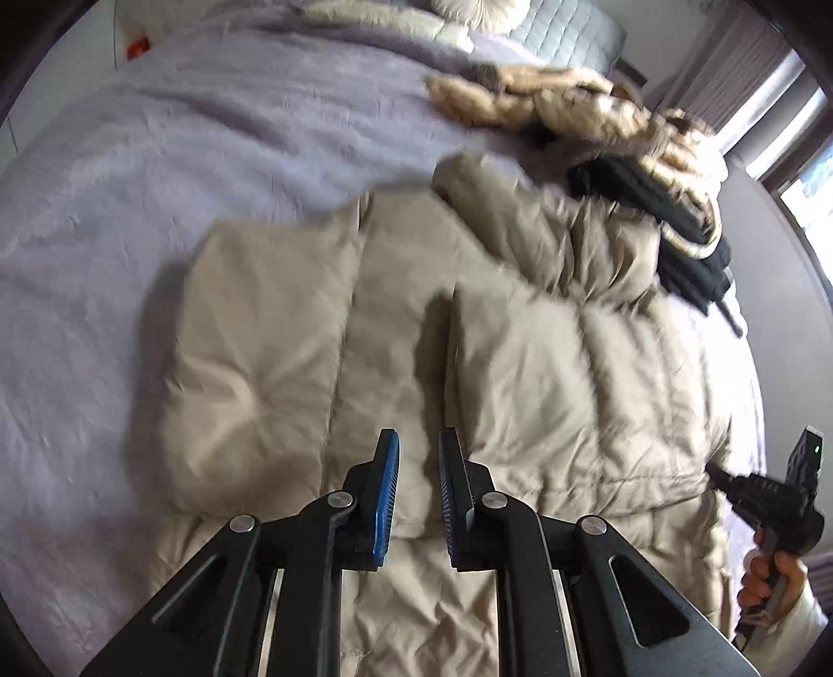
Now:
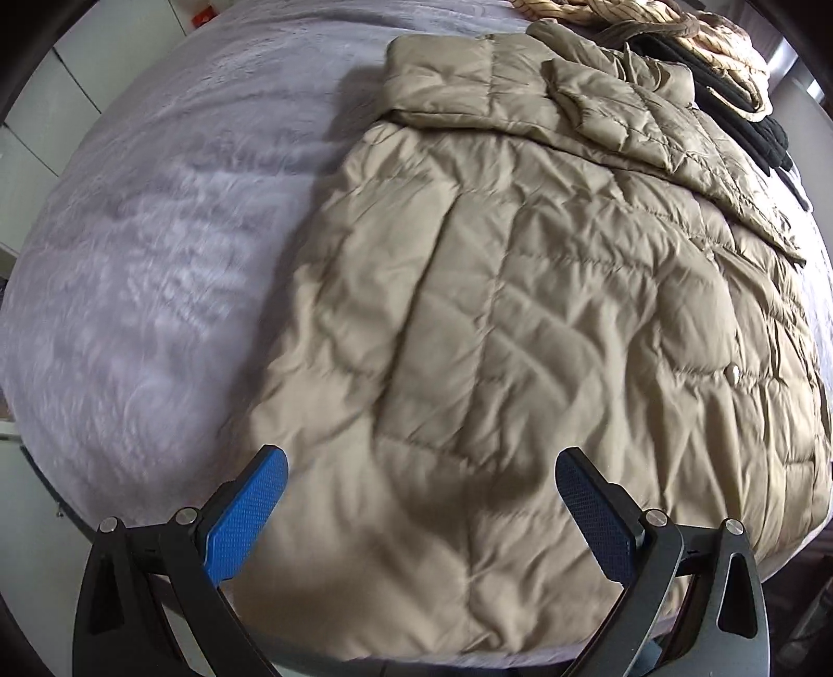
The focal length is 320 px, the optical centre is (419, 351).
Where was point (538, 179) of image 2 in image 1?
[391, 612]
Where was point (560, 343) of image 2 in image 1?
out of view
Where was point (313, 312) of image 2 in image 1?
out of view
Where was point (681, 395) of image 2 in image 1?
out of view
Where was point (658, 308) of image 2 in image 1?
out of view
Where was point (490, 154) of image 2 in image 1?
hidden
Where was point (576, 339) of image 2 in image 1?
out of view
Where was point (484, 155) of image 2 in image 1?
hidden
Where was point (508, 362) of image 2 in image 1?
out of view
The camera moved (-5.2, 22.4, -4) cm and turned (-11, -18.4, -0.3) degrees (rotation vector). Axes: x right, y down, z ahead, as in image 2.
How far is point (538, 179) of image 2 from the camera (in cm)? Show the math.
In image 1: (391, 612)
Lens distortion: too large to triangulate
Depth ≈ 18.1 cm
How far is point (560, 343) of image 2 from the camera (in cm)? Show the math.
In image 1: out of view, so can't triangulate
Depth ≈ 14.2 cm
